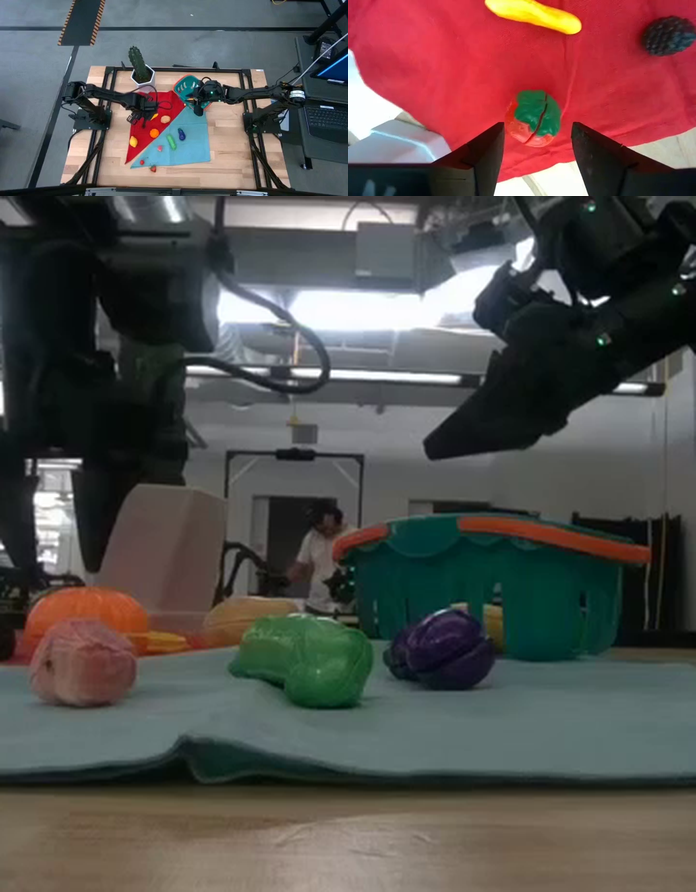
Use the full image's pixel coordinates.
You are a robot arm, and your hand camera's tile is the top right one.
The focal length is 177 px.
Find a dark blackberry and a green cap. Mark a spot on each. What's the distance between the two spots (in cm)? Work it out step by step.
Dark blackberry: pixel (669, 35), depth: about 9.5 cm
Green cap: pixel (533, 118), depth: about 11.7 cm
Gap across the image: about 8.7 cm
Depth gap = 11.7 - 9.5 = 2.2 cm
Total distance = sqrt(gap across the image^2 + depth gap^2) = sqrt(8.7^2 + 2.2^2) = 9.0 cm
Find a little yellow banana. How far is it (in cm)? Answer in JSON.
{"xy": [533, 16], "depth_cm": 11.5}
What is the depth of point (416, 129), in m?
0.191
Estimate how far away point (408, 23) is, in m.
0.142
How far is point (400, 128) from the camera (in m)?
0.188
